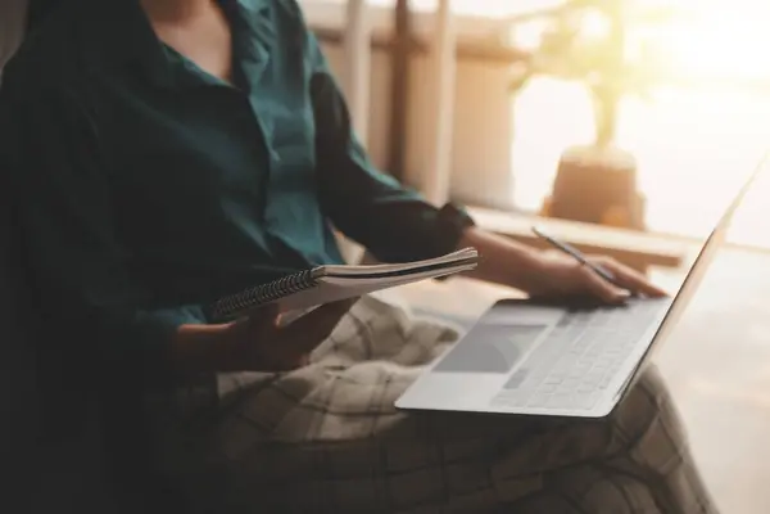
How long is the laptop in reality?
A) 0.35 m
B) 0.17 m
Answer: A
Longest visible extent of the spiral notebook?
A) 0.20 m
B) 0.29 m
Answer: A
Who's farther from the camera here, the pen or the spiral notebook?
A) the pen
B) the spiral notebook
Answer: A
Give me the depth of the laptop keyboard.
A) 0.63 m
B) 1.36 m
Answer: B
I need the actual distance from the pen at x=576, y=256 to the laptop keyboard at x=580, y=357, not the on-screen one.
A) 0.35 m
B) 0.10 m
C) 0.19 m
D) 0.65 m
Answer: C
